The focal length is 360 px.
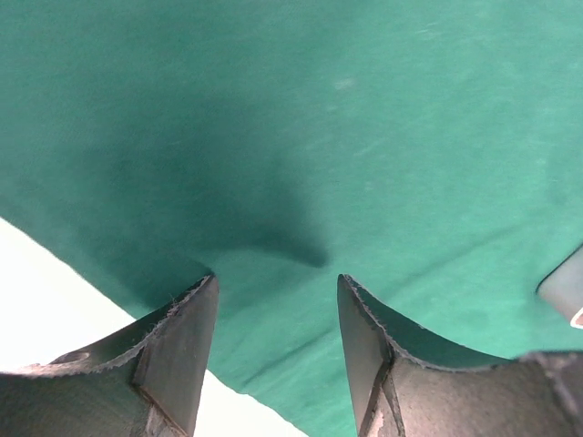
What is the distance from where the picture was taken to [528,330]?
29.6 centimetres

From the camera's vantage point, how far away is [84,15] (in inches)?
3.28

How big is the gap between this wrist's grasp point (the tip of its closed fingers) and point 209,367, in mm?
70

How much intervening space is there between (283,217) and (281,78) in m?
0.052

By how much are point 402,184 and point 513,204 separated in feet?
0.253

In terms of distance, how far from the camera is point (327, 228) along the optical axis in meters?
0.150

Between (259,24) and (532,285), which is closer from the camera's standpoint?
(259,24)

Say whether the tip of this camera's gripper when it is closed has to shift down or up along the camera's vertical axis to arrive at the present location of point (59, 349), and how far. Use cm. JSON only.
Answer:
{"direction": "down", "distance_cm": 2.7}

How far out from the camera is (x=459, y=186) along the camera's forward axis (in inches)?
6.38

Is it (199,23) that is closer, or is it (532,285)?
(199,23)

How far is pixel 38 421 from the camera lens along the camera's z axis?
48mm

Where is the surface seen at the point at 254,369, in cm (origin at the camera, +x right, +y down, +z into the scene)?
(-2.4, 8.1, 19.4)

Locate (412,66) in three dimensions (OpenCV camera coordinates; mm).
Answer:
(39, -53, 119)

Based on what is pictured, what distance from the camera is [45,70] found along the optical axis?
0.087 m

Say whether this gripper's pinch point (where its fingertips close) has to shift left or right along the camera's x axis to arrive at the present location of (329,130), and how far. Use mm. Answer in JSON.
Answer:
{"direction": "right", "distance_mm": 19}

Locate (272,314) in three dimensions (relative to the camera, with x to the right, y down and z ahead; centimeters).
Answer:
(-1.2, 4.5, 17.2)

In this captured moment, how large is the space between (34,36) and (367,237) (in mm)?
133

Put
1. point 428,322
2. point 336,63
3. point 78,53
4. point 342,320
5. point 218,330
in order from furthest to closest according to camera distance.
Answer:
point 428,322, point 218,330, point 342,320, point 336,63, point 78,53

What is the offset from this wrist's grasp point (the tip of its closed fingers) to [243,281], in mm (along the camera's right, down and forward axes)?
(-15, 1, 4)

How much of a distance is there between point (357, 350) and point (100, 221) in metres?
0.091

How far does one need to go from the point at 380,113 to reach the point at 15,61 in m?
0.105

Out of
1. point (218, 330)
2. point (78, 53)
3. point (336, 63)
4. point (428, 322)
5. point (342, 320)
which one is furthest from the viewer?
point (428, 322)

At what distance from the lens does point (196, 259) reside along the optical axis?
13.7 cm

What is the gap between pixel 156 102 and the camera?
0.327ft

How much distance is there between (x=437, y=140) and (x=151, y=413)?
133mm

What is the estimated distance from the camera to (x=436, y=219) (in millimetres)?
171
